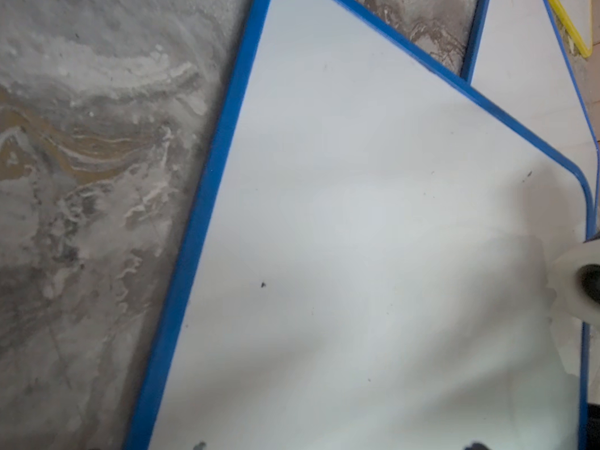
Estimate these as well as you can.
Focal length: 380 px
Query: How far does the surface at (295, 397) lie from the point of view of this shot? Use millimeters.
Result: about 128 mm
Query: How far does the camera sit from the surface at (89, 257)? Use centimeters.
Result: about 9.5 cm
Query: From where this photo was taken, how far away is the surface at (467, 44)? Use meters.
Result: about 0.249 m
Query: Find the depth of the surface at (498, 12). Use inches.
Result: about 11.0 in
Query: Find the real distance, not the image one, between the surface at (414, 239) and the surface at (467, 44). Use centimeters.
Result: about 14.5 cm
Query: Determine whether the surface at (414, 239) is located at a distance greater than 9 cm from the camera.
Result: yes
